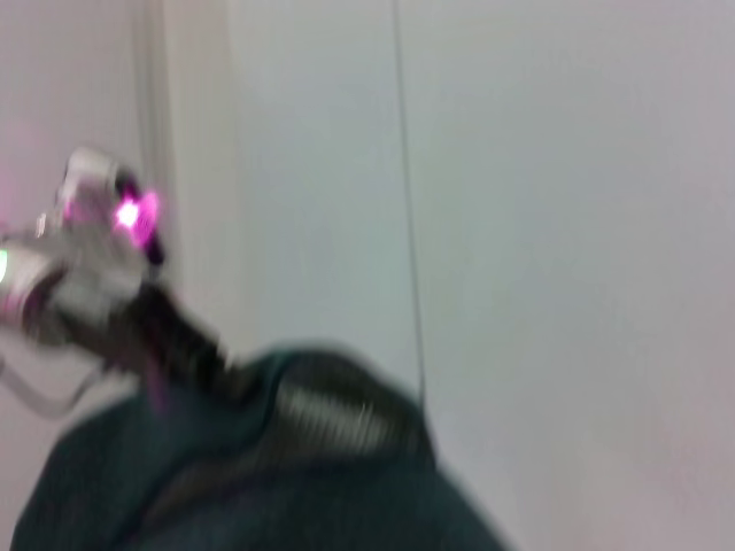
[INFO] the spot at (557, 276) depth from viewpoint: 51 cm.
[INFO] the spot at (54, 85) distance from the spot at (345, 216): 73 cm.
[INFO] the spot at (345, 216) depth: 72 cm.
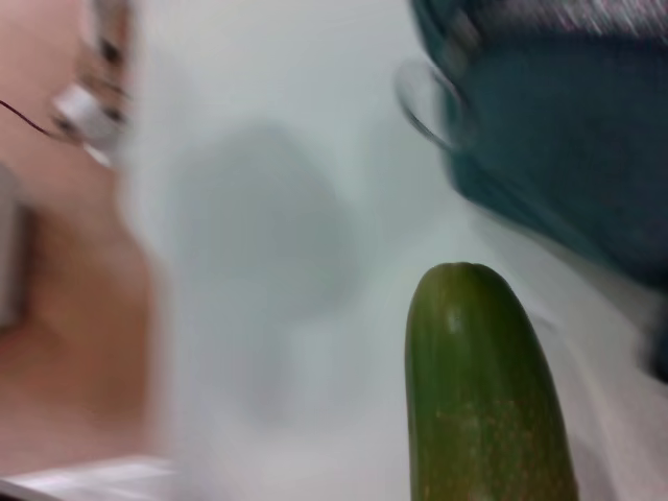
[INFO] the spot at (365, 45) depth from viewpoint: 33 cm.
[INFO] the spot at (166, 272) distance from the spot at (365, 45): 15 cm.
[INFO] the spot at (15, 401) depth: 102 cm.
